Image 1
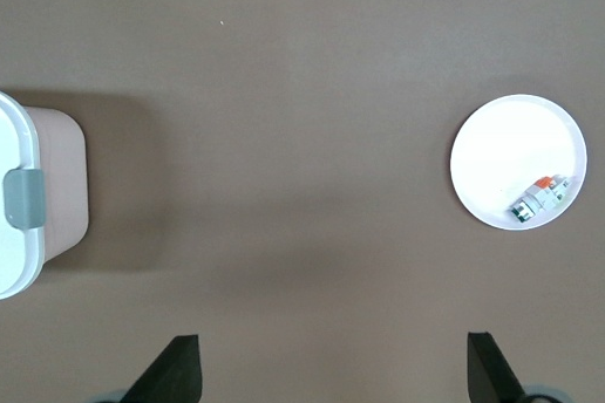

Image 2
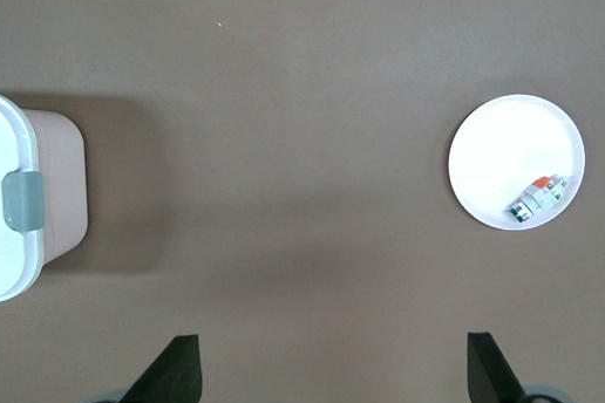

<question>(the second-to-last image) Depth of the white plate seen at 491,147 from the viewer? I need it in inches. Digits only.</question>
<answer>24.5</answer>
